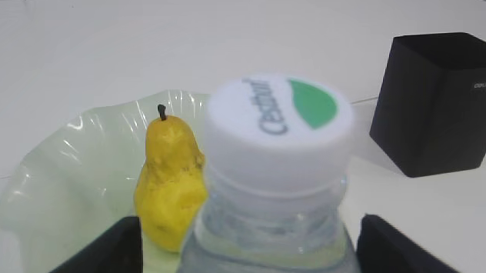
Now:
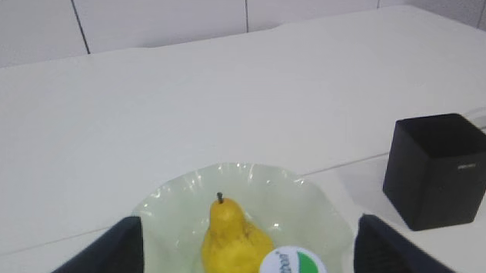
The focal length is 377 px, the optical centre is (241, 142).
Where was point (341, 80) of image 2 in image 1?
[315, 32]
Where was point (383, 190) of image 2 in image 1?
[371, 135]
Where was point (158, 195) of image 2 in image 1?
[79, 126]
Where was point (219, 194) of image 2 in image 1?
[161, 107]
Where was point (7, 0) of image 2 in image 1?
out of view
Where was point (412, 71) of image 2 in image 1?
[392, 26]
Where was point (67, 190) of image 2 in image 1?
out of view
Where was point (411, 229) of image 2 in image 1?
[408, 176]
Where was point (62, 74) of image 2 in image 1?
out of view
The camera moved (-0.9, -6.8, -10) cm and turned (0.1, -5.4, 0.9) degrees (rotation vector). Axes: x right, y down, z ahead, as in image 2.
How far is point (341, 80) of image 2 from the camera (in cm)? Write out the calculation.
Same point in image 1: (315, 32)
Lens distortion: small
Corrected for the turn = (315, 32) rotated by (-0.1, 5.4, -0.9) degrees = (351, 29)
Shift in y = 29 − 80 = -51 px
Pixels from centre = 29 − 142 = -113 px
Depth = (focal length × move down − pixels from centre × move ahead) ÷ shift = (377 × (-6.8) − (-113) × (-10)) ÷ (-51) = (-2563.6 − 1130) ÷ (-51) = -3693.6 ÷ (-51) = 72.4 cm
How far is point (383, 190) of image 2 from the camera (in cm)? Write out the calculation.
Same point in image 1: (371, 135)
Lens distortion: small
Corrected for the turn = (371, 135) rotated by (-0.1, 5.4, -0.9) degrees = (412, 133)
Shift in y = 133 − 190 = -57 px
Pixels from centre = 133 − 142 = -9 px
Depth = (focal length × move down − pixels from centre × move ahead) ÷ shift = (377 × (-6.8) − (-9) × (-10)) ÷ (-57) = (-2563.6 − 90) ÷ (-57) = -2653.6 ÷ (-57) = 46.6 cm
